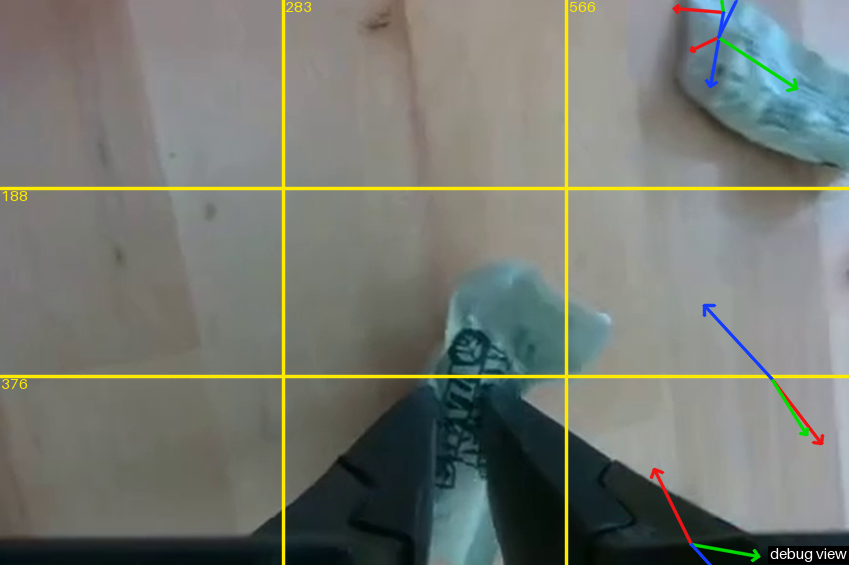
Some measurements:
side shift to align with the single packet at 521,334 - 0.9 cm right
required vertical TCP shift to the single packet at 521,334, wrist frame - 1.6 cm up
